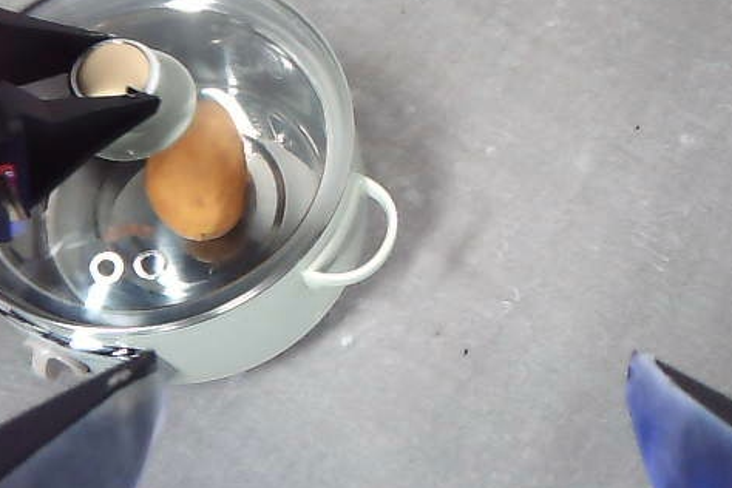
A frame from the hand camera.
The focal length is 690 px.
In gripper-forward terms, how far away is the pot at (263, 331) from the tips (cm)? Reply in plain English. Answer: Along where the gripper points, the separation between its tips and the pot at (263, 331) is 25.6 cm.
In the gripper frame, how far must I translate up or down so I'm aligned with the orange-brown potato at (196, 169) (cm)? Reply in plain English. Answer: The gripper's vertical error to the orange-brown potato at (196, 169), expressed in its own frame, is 4.7 cm down.
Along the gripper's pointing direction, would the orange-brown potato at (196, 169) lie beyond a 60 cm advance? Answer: no
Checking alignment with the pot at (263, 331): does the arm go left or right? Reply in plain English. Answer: The lateral correction needed for the pot at (263, 331) is to the left.
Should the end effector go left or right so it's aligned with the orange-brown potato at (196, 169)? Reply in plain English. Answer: With respect to the fingers, the orange-brown potato at (196, 169) is located on the left.
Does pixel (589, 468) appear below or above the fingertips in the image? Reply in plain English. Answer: Pixel (589, 468) appears below the fingertips in the image.
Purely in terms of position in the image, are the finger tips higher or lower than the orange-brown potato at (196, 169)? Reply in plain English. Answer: The finger tips are lower in the image.
